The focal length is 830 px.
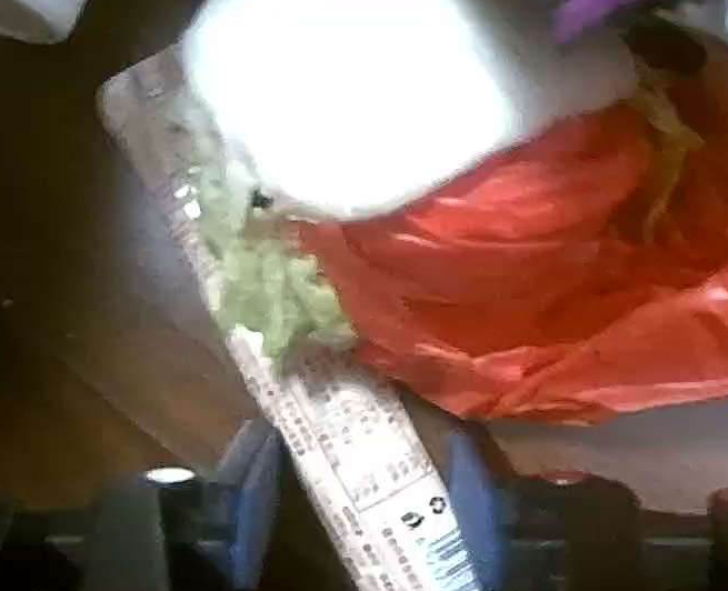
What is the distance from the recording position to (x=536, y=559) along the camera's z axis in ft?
0.301

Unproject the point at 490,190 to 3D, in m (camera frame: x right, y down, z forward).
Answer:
(0.018, -0.015, 0.115)

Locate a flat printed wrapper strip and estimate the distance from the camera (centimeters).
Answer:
[375,493], 15.9 centimeters

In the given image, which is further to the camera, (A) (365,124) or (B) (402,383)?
(B) (402,383)

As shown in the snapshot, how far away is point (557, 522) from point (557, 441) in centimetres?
7.2

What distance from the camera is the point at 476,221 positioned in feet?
0.382

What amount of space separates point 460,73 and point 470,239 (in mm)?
24

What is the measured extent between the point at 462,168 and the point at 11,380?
4.37 inches

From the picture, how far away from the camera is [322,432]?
16.0 cm

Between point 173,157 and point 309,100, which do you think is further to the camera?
point 173,157

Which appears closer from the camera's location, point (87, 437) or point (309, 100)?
point (309, 100)

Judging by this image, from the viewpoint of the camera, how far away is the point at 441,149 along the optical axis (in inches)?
4.35

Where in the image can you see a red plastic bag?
[609,294]

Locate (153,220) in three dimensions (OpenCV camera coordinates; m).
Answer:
(-0.044, -0.015, 0.168)

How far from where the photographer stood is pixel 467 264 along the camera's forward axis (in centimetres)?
12.1

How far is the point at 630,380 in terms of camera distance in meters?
0.138

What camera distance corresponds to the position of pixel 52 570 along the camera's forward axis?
0.086m

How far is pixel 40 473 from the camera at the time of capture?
0.544 ft
